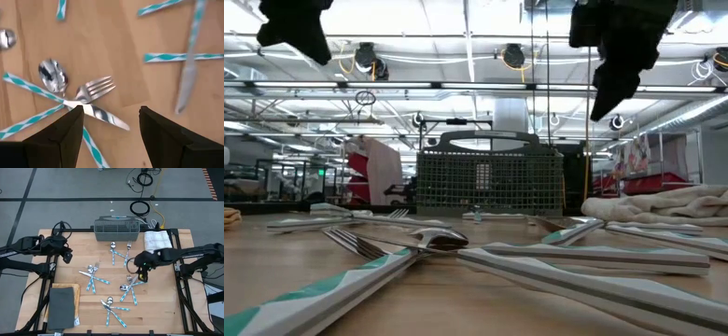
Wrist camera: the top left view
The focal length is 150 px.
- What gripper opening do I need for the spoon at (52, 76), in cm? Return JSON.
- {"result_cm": 4.1}
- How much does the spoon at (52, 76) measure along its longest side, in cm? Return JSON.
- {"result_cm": 6.6}
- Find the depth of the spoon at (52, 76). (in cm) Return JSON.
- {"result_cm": 24.5}
